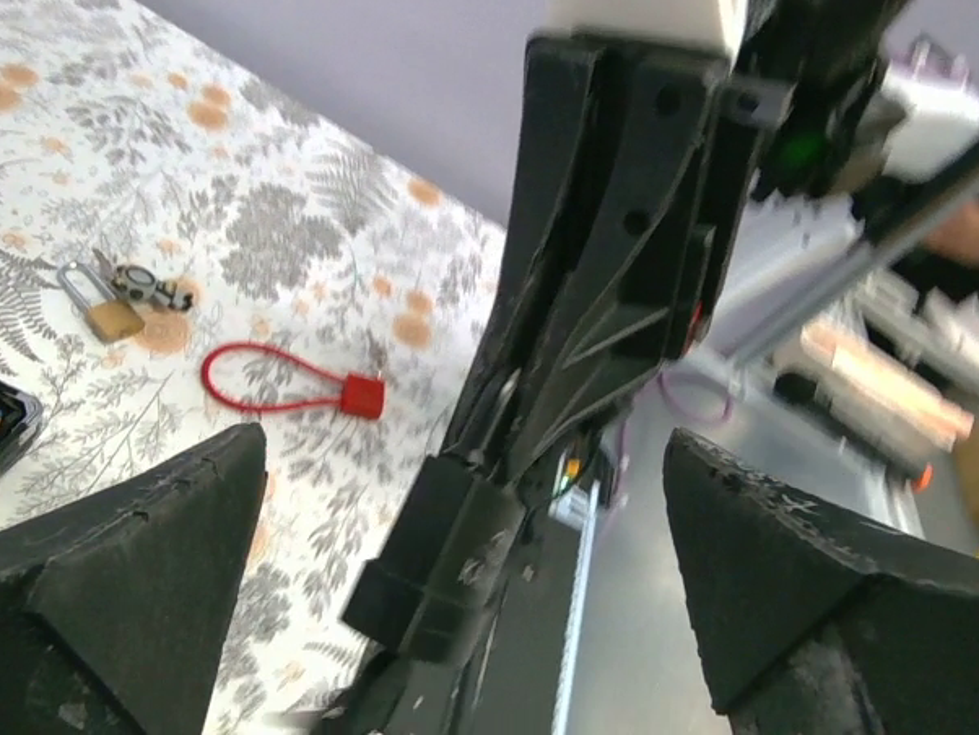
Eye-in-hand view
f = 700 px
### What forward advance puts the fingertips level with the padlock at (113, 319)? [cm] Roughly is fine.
Something like 26 centimetres.

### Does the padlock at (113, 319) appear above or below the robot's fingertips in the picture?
In the picture, the padlock at (113, 319) is above the robot's fingertips.

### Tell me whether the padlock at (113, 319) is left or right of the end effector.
Left.

